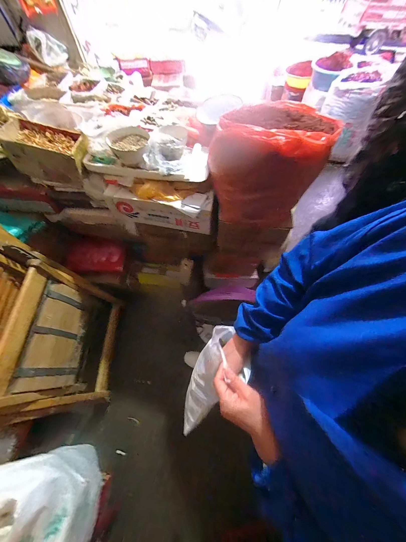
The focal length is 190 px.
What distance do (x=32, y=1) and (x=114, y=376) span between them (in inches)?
80.21

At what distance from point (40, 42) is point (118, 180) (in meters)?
1.16

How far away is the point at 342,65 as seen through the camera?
1324 millimetres

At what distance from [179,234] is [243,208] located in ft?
1.06

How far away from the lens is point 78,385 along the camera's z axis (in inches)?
36.06

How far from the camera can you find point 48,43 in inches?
44.43

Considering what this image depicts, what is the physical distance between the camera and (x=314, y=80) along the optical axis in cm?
153.3

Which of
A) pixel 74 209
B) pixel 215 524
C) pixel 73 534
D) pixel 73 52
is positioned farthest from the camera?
pixel 73 52

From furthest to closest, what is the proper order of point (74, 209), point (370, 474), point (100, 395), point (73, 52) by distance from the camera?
1. point (73, 52)
2. point (100, 395)
3. point (74, 209)
4. point (370, 474)

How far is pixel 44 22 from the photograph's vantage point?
110.4cm

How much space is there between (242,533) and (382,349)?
5.046ft

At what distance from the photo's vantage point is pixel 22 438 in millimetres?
649

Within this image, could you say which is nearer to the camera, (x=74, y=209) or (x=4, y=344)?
(x=4, y=344)

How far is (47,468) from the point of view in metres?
0.51

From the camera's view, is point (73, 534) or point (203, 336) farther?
point (203, 336)

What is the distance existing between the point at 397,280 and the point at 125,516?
1594 millimetres

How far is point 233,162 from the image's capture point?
556 mm

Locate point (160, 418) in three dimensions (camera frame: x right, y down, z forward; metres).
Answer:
(-0.251, 0.873, 1.141)

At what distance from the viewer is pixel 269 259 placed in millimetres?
1364

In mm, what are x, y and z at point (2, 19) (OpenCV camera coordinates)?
(-1086, -1363, 1046)

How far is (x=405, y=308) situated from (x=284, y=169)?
451mm

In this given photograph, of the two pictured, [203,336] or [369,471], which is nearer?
[369,471]

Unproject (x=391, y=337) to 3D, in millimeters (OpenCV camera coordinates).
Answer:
(172, 61, 176)
